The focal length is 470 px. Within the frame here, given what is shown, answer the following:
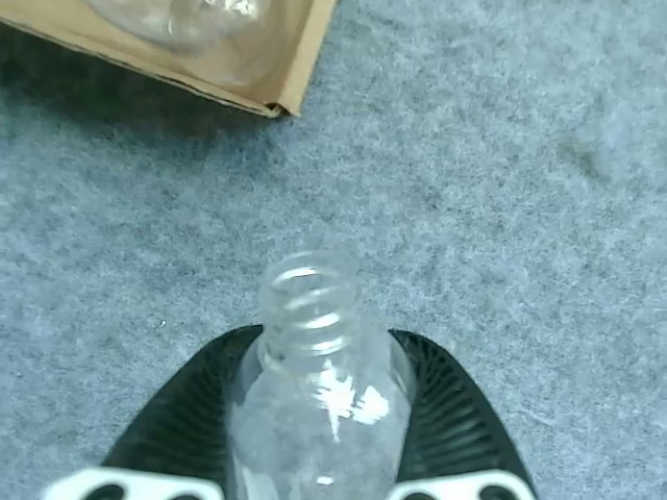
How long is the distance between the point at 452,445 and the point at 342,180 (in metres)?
0.113

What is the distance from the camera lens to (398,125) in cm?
17.5

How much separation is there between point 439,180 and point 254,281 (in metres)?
0.081

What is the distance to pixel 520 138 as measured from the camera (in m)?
0.180

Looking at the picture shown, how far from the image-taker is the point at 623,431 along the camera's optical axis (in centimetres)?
21.6

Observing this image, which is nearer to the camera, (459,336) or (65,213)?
(65,213)

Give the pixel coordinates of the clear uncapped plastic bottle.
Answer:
[312, 401]

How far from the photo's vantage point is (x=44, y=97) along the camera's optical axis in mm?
161

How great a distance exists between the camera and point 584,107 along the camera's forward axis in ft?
0.593

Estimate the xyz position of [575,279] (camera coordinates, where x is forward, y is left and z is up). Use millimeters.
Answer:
(196, -96, -12)

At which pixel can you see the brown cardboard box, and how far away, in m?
(305, 58), 0.128 m

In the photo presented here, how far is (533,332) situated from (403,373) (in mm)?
114

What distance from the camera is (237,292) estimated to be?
18.2 centimetres

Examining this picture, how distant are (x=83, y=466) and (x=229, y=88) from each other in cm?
16.0

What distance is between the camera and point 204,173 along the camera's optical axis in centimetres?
17.1

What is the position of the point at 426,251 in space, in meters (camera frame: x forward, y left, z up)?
(0.186, -0.032, 0.000)

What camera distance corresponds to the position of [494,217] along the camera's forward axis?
186mm
